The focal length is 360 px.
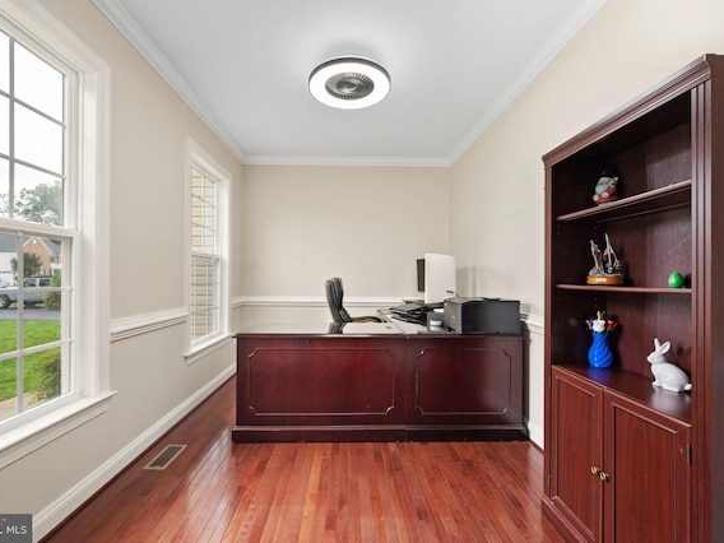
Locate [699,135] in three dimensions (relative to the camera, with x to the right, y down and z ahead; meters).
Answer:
(0.99, -0.40, 1.10)

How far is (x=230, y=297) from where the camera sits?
4.30m

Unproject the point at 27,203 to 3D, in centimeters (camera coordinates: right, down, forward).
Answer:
(-159, -32, 168)

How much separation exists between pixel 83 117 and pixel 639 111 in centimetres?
263

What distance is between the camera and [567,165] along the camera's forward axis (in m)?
1.88

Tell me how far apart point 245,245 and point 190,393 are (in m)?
2.23

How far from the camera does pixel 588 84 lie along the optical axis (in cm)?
218

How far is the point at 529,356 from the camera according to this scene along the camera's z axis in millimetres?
2828

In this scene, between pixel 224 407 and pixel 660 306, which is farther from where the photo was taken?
pixel 224 407

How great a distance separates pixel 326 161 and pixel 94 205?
3282mm

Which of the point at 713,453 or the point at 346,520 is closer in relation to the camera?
the point at 713,453

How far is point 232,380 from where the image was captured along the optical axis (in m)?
4.21

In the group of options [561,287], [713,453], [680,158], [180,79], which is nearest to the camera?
[713,453]

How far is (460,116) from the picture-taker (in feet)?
11.9

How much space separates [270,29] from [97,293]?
6.28 ft

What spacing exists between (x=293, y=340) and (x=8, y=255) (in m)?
1.64

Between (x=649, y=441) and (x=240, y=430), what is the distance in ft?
7.84

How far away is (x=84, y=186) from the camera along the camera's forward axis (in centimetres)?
198

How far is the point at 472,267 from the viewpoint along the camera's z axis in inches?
163

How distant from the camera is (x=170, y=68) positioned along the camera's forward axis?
2.70 meters

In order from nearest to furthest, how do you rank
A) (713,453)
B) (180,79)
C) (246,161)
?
(713,453), (180,79), (246,161)

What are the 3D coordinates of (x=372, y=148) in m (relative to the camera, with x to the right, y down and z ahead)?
(0.13, -1.53, 4.54)

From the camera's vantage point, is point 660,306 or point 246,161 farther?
point 246,161
